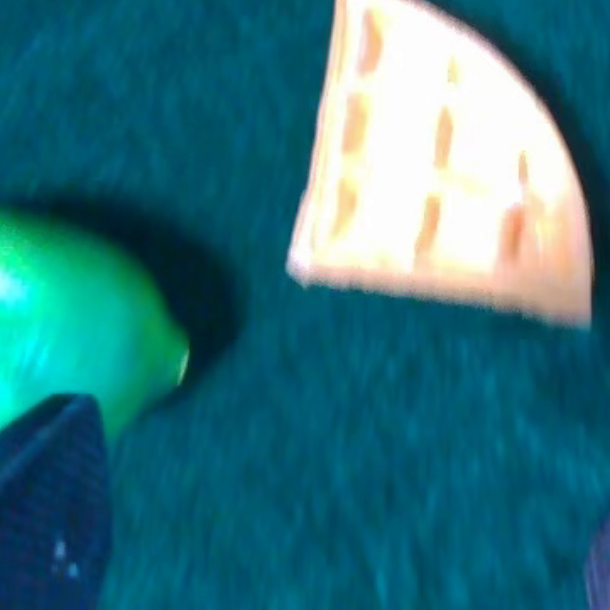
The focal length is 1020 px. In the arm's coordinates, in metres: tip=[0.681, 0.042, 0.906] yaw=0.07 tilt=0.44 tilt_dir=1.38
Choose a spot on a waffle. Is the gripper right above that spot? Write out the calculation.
Waffle: pixel (445, 195)
Where the gripper would land: (376, 327)
Error right in the image ~ 0.019 m
Error up in the image ~ 0.039 m
Image right, in the arm's axes = (cos(yaw), sin(yaw)) = (cos(0.07), sin(0.07)) = (0.998, 0.070)
Image up, in the arm's axes = (-sin(yaw), cos(yaw)) = (-0.070, 0.998)
Move = error right * image right + error up * image up = 0.019 * (0.998, 0.070) + 0.039 * (-0.070, 0.998) = (0.016, 0.040) m
New position = tip + move = (0.681, 0.042) + (0.016, 0.040) = (0.697, 0.082) m
Distance to move = sqrt(0.016**2 + 0.040**2) = 0.043 m
Lined up (within 0.02 m)? 0.043 >= 0.02, so no
